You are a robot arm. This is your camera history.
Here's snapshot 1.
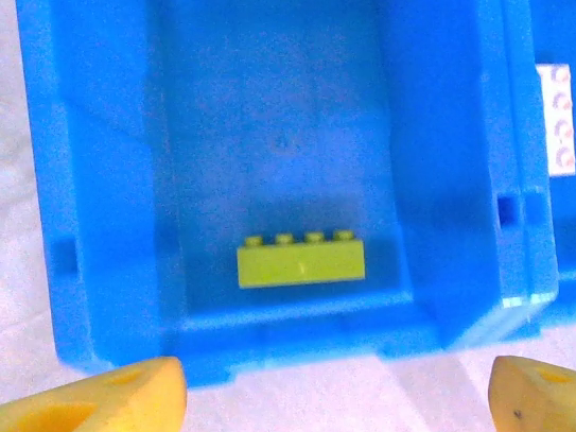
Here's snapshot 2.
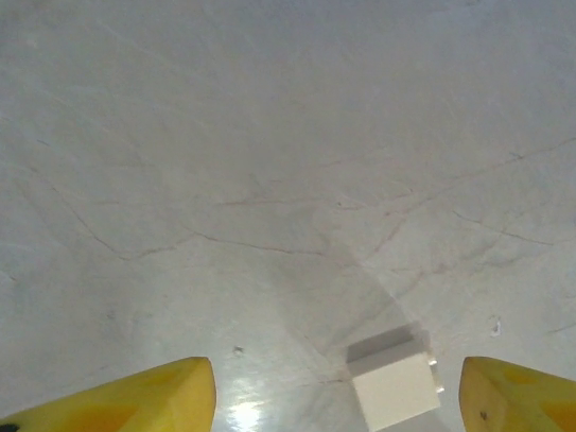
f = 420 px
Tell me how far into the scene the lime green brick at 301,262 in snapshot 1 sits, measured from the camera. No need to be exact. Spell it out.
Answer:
Twenty-one centimetres
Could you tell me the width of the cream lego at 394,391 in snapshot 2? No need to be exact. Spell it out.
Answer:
Four centimetres
